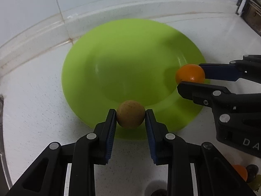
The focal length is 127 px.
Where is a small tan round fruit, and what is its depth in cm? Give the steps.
Location: (130, 113)
Edge pixels: (116, 114), (145, 114)
Size in the image = 145 − 116 = 29 px
Actual size ≈ 2.5 cm
Distance = focal length × actual size / size in the image = 127 × 2.5 / 29 = 10.9 cm
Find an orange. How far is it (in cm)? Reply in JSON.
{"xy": [190, 73], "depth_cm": 12.3}
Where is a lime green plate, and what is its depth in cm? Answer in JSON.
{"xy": [124, 56], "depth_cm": 19.7}
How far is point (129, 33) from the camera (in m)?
0.221
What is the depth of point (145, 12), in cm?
25.8
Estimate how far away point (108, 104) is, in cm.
15.0
